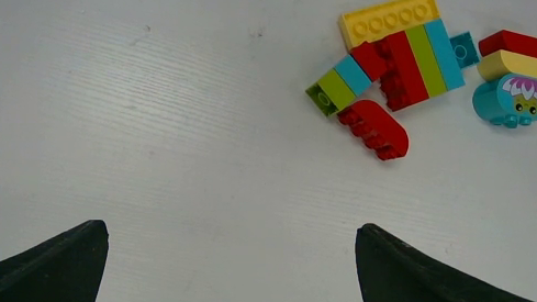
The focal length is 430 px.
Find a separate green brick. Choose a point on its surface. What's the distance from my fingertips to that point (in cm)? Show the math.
Where the fingertips would meet: at (227, 231), depth: about 14.9 cm
Separate green brick: at (417, 37), depth: about 36.5 cm
Ahead = object depth - fingertip depth = 36.5 - 14.9 = 21.6 cm
Right of the fingertips: about 15.5 cm
Down from the fingertips: about -14.1 cm
Distance = sqrt(ahead^2 + right^2 + down^2) = sqrt(21.6^2 + 15.5^2 + (-14.1)^2) = 30.1 cm
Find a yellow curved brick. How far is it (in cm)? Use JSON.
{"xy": [503, 63], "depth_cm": 38.2}
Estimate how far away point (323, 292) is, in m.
0.372
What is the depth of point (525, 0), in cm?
42.8
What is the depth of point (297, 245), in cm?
37.0
